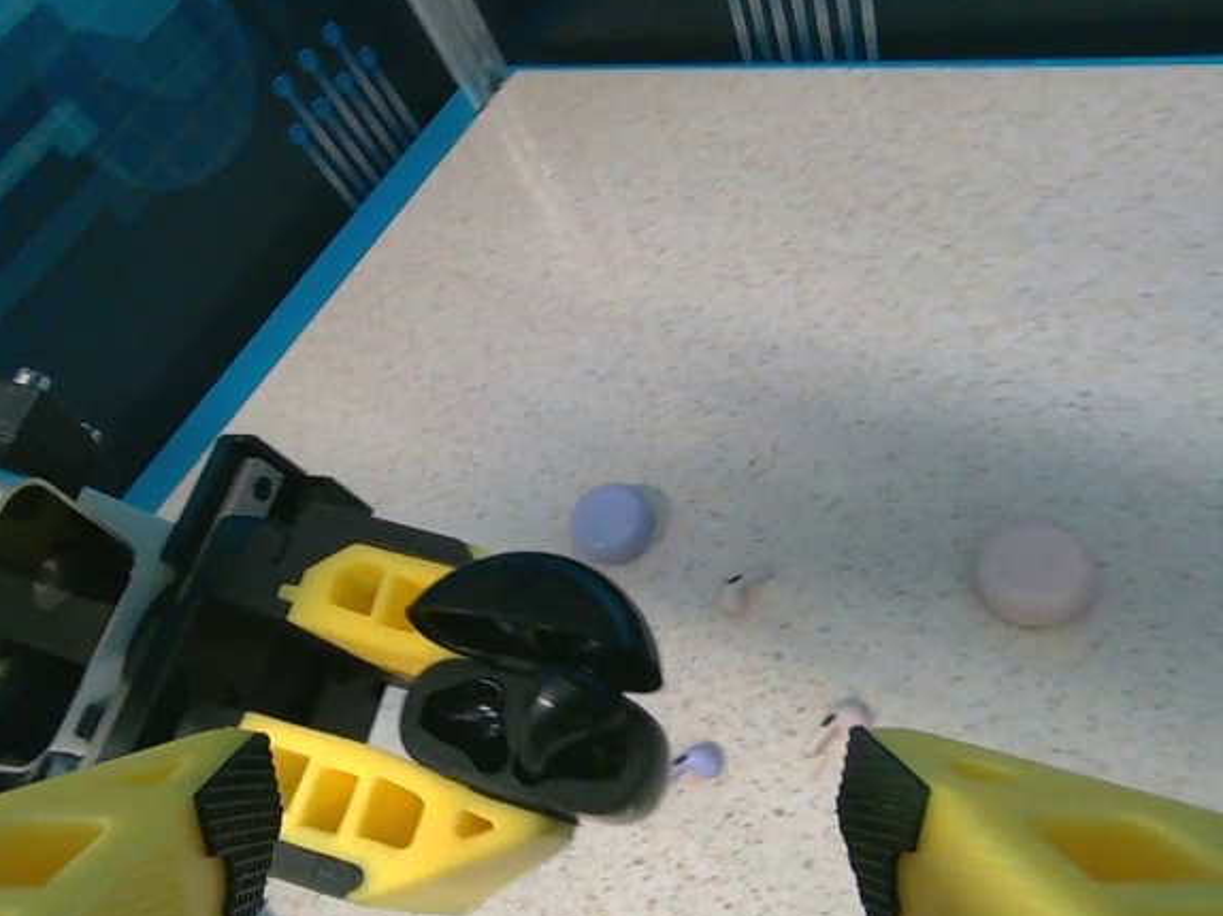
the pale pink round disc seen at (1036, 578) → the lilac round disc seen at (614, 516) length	213 mm
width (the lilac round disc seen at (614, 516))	49 mm
